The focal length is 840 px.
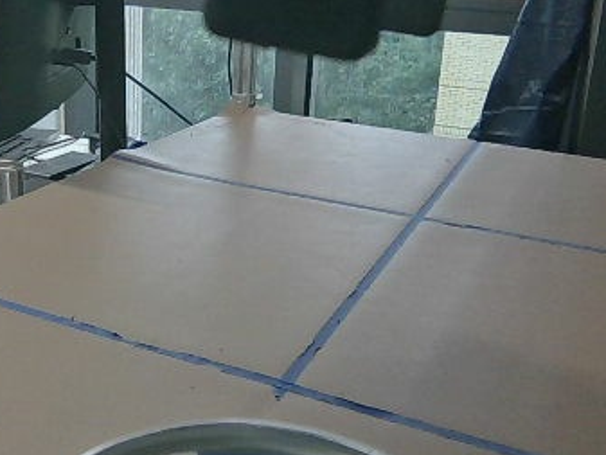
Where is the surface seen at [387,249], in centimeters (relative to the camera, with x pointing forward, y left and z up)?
(84.0, -8.2, -2.1)

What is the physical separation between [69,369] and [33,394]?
0.123 feet

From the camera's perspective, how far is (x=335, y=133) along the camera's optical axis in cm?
128.7

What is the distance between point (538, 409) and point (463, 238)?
1.051ft

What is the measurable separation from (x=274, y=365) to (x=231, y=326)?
0.214 feet

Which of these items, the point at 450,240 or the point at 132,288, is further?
the point at 450,240

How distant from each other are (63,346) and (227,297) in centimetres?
15.2

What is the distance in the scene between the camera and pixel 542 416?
1.888 feet

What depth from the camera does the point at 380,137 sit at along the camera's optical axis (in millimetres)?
1282

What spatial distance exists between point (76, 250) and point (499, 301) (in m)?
0.380

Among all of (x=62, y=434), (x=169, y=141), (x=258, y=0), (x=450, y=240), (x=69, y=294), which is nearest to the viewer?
(x=258, y=0)

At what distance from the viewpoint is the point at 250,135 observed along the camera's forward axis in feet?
4.058

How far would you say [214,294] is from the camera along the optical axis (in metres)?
0.706

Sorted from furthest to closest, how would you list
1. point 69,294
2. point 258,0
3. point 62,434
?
point 69,294 > point 62,434 > point 258,0

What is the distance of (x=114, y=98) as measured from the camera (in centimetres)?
120.6

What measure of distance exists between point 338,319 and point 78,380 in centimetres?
22.0

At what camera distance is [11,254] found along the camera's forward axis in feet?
2.453

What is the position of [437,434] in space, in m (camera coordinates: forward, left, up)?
(0.545, -0.083, -0.128)

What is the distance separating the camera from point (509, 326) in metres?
0.696

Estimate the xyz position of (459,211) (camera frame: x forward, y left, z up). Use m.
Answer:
(0.968, -0.174, 0.019)

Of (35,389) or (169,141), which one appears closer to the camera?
(35,389)

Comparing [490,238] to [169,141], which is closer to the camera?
[490,238]

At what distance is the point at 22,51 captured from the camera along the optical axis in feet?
3.306
